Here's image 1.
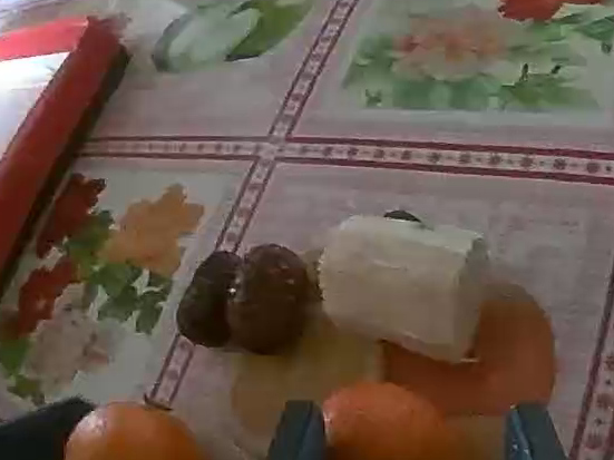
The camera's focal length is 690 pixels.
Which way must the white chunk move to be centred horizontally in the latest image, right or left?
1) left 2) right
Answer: 1
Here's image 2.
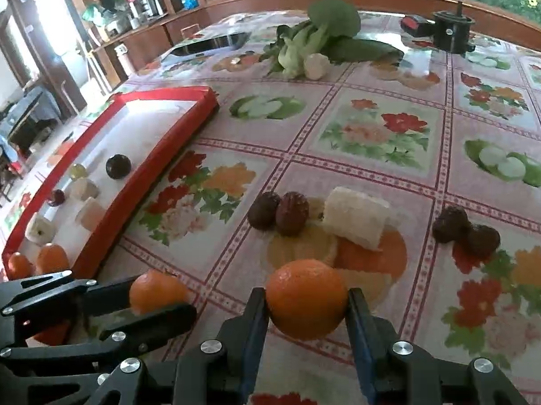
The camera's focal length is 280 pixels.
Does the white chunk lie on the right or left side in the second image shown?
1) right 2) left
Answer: 1
